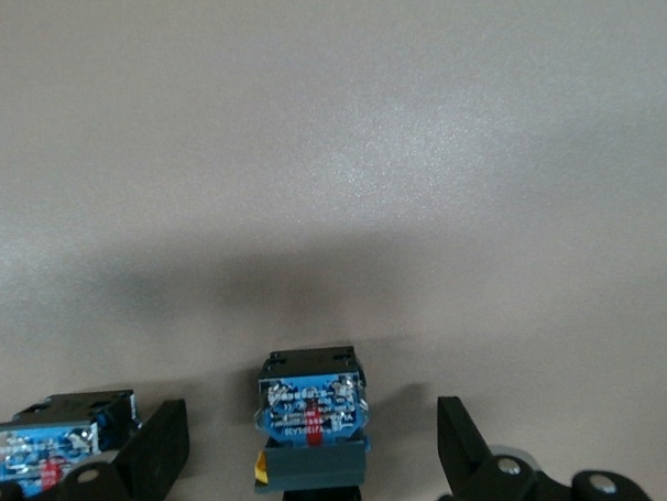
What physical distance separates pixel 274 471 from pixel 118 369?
74 millimetres

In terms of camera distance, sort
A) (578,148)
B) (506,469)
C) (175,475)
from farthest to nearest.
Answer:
(578,148) > (175,475) > (506,469)

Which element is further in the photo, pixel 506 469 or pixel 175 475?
pixel 175 475

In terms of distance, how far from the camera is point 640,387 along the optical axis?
16.6cm

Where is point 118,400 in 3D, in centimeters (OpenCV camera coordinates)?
(-8.0, 5.6, 15.8)

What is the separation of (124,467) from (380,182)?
0.396 ft

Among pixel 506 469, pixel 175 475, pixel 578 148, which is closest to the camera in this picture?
pixel 506 469

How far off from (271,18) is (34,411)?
16.7 cm

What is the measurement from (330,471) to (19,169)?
15.7cm

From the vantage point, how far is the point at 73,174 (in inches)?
6.28

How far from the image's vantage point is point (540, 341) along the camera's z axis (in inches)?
6.50

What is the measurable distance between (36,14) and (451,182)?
163mm

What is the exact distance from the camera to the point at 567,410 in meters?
0.17

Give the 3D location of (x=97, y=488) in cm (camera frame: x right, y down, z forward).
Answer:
(-5.5, 5.6, 10.0)

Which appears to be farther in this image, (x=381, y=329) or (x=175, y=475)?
(x=381, y=329)

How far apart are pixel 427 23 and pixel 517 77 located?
3.9 centimetres

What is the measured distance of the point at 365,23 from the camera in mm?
155

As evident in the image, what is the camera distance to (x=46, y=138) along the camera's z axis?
0.16m

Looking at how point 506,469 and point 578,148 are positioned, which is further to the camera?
point 578,148

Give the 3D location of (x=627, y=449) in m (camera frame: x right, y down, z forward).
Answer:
(0.119, 0.080, 0.168)

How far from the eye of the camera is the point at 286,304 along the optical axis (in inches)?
6.46

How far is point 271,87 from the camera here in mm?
157

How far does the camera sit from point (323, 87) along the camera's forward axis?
0.16 metres
